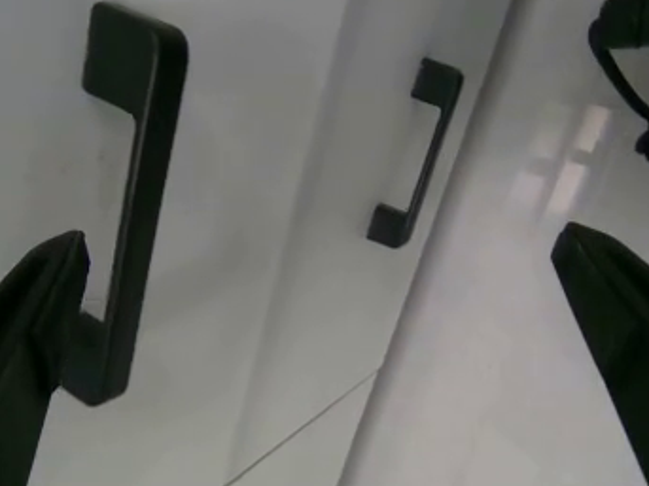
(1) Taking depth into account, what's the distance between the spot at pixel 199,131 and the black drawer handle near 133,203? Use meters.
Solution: 0.043
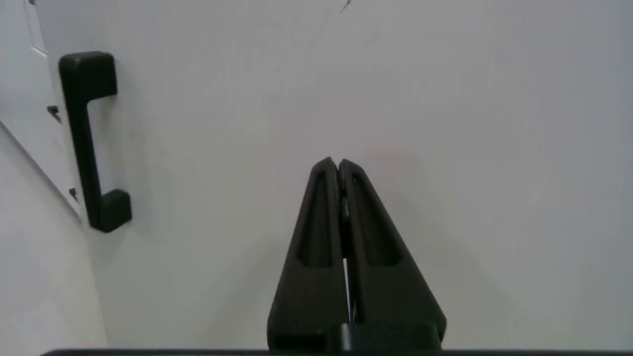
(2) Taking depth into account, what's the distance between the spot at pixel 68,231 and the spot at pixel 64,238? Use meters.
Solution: 0.032
